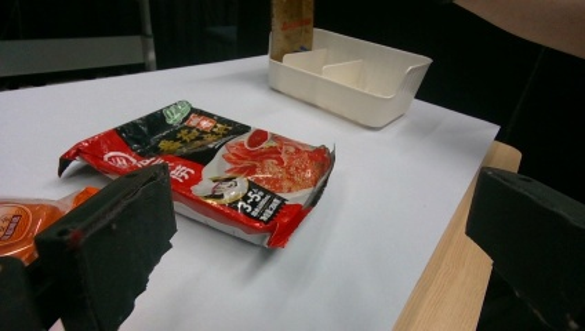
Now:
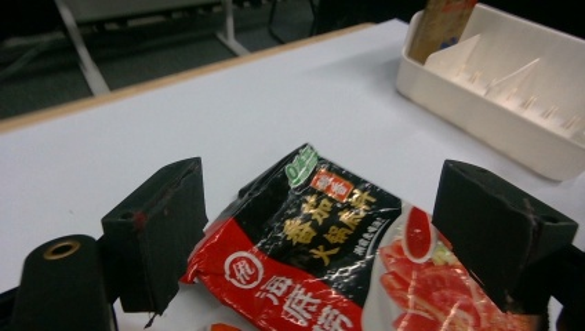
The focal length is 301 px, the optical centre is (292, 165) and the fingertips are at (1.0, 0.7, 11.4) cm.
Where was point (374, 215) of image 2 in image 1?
[229, 134]
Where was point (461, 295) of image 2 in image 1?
[275, 155]
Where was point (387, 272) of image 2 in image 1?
[228, 152]
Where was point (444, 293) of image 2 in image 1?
[265, 155]
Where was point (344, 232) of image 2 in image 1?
[204, 142]
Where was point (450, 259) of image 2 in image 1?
[274, 145]
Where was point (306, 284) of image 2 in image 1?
[166, 158]
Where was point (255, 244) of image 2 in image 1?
[132, 148]
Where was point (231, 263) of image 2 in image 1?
[110, 157]
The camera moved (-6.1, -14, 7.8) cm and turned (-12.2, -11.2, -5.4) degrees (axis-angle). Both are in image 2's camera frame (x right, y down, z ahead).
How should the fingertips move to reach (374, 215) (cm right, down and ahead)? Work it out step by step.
In image 1: (229, 134)
Lens distortion: small
Without the rotation = (229, 134) rotated by (12.2, 11.2, 5.4) degrees = (294, 65)
Parallax in y = 65 - 215 = -150 px
Pixels from centre = 65 - 165 = -100 px
Depth = (focal length * move down - pixels from centre * move ahead) / parallax = (301 * (-14) - (-100) * 7.8) / (-150) = (-4214 - (-780)) / (-150) = -3434 / (-150) = 22.9 cm
Right of the camera = (x - centre x) * depth / focal length = (374 - 292) * 22.9 / 301 = 6.2 cm
Down from the camera = (y - centre y) * depth / focal length = (215 - 165) * 22.9 / 301 = 3.8 cm
From the fingertips = (right, down, depth) - fingertips = (6.2, 3.8, 22.9) - (1.0, 0.7, 11.4) = (5.2, 3.1, 11.5) cm
Is that point where the fingertips would close? no
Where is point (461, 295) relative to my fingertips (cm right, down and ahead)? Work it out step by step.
In image 1: (275, 155)
Lens distortion: small
Without the rotation = (275, 155) rotated by (12.2, 11.2, 5.4) degrees = (339, 90)
Parallax in y = 90 - 295 = -205 px
Pixels from centre = 90 - 165 = -75 px
Depth = (focal length * move down - pixels from centre * move ahead) / parallax = (301 * (-14) - (-75) * 7.8) / (-205) = (-4214 - (-585)) / (-205) = -3629 / (-205) = 17.7 cm
Right of the camera: about 10.1 cm
Down from the camera: about 7.7 cm
From the fingertips = (right, down, depth) - fingertips = (10.1, 7.7, 17.7) - (1.0, 0.7, 11.4) = (9.1, 7.0, 6.3) cm
Is that point where the fingertips would close? no
